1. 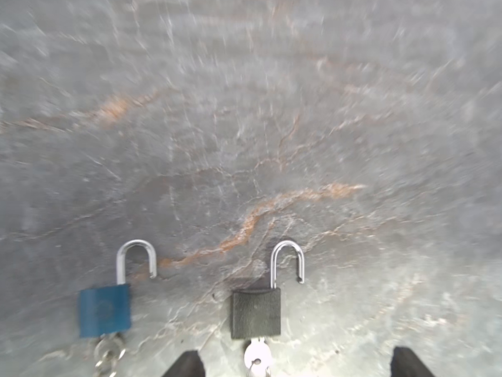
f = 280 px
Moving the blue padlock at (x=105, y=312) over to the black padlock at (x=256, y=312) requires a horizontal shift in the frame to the right.
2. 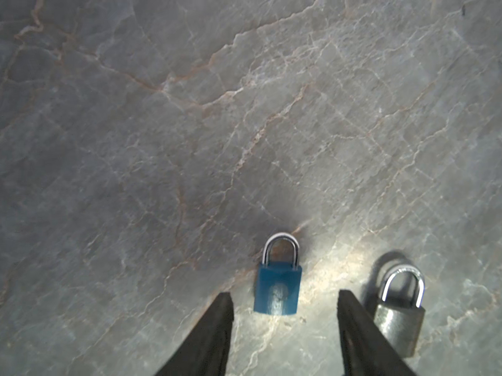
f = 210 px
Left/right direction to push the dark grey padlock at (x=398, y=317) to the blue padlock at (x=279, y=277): left.
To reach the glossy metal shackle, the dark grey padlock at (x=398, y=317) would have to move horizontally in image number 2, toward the left.
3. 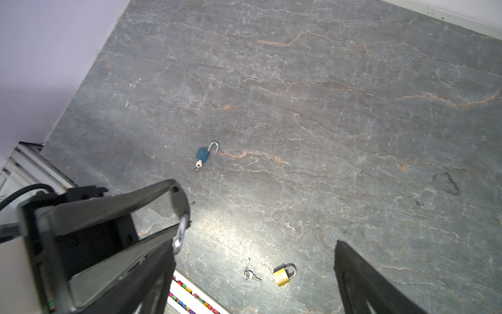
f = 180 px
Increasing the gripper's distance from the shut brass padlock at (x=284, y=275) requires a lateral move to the left.
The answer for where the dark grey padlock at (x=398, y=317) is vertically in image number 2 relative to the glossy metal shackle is down.
